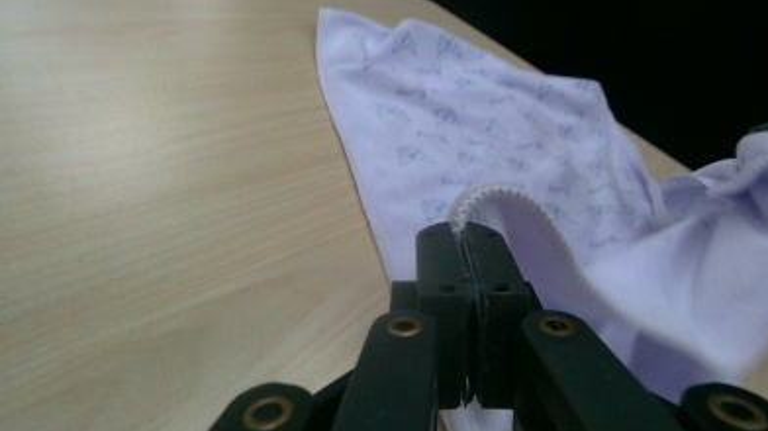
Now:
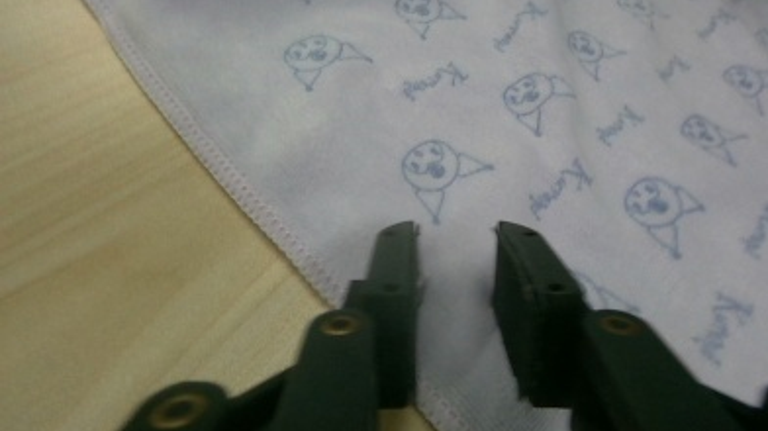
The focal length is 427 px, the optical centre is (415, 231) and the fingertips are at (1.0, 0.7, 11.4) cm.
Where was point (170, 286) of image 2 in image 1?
[315, 297]
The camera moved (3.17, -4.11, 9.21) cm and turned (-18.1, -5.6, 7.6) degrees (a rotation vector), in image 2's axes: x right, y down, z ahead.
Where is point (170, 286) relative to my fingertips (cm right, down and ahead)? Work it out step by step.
In image 1: (315, 297)
Lens distortion: small
Without the rotation = (315, 297) rotated by (18.1, 5.6, -7.6) degrees = (359, 171)
Parallax in x = 359 - 170 = 189 px
Pixels from centre = 359 - 415 = -56 px
Depth = (focal length * move right - pixels from centre * move ahead) / parallax = (427 * 3.17 - (-56) * 9.21) / 189 = (1353.59 - (-515.76)) / 189 = 1869.35 / 189 = 9.9 cm
Right of the camera = (x - centre x) * depth / focal length = (170 - 415) * 9.9 / 427 = -5.7 cm
Down from the camera = (y - centre y) * depth / focal length = (286 - 231) * 9.9 / 427 = 1.3 cm
Offset = (right, down, depth) - fingertips = (-5.7, 1.3, 9.9) - (1.0, 0.7, 11.4) = (-6.7, 0.6, -1.5) cm
Would the fingertips close on that exact spot? no
